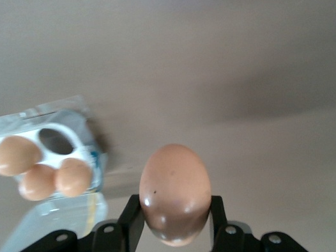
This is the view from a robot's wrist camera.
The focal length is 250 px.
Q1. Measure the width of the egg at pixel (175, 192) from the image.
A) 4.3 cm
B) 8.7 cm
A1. A)

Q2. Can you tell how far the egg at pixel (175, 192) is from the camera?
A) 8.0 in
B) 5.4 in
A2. B)

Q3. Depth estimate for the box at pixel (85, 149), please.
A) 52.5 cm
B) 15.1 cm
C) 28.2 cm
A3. C)

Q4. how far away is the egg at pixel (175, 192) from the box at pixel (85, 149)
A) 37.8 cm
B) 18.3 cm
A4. B)

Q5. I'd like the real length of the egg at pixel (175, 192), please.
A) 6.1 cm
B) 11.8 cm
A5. A)

